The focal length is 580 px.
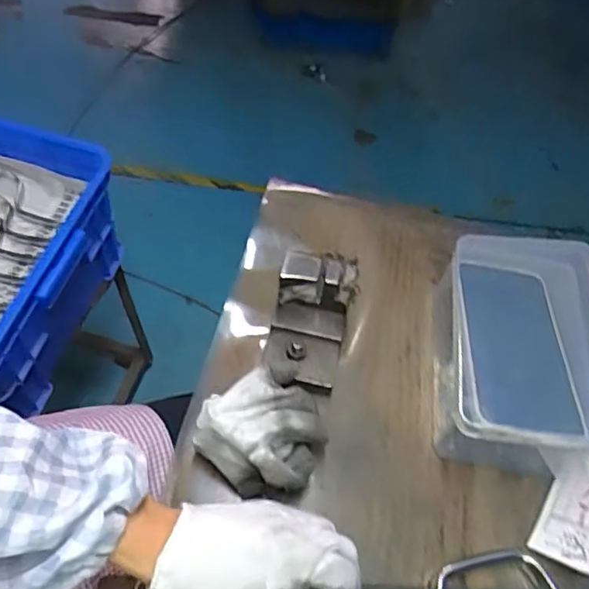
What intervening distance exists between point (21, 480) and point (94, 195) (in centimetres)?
49.0

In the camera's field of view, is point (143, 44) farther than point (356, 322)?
Yes

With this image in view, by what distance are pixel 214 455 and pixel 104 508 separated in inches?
4.72

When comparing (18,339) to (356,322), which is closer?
(356,322)

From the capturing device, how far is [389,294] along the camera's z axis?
56.0 centimetres

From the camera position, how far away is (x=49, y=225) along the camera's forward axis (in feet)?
2.622

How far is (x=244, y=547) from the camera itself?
33.6cm

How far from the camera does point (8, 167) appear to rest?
810mm

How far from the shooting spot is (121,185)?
165.2 centimetres

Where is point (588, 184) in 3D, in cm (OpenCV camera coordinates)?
(105.7, -39.6, 211.5)

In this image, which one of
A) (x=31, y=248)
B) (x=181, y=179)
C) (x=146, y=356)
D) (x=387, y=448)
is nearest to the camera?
(x=387, y=448)

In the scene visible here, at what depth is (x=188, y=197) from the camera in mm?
1689

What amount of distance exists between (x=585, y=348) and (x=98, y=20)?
215.6 centimetres

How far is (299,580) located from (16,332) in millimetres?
449

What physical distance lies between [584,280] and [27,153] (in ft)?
2.327

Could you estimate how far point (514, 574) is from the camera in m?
0.441

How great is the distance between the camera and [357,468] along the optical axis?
459 mm

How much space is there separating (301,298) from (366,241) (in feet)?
0.427

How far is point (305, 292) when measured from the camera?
48.3 centimetres

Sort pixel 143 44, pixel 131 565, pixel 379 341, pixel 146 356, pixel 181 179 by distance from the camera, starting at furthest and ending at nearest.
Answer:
pixel 143 44
pixel 181 179
pixel 146 356
pixel 379 341
pixel 131 565

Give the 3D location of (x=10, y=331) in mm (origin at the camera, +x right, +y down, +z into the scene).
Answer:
(-312, 40, 620)

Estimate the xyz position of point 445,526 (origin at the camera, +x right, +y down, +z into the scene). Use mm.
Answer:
(114, 176, 452)

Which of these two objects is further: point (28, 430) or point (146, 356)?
point (146, 356)
